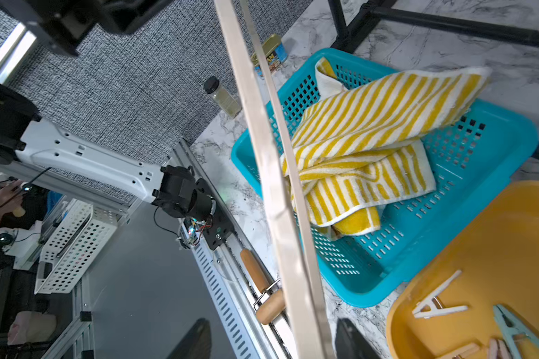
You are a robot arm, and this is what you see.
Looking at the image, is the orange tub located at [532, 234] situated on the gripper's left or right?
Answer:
Right
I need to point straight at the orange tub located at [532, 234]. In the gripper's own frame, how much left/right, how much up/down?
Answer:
Right 12.2 inches / down 2.7 inches
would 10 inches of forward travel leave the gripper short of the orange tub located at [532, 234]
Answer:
Nope
